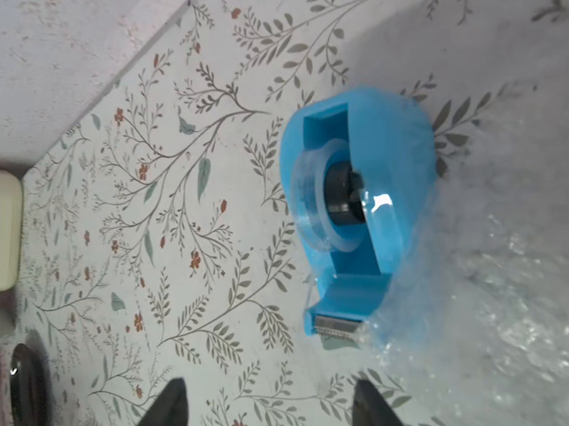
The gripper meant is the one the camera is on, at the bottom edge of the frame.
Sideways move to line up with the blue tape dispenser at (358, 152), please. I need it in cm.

3.2 centimeters right

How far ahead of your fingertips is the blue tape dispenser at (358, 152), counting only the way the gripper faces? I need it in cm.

around 5.8 centimeters

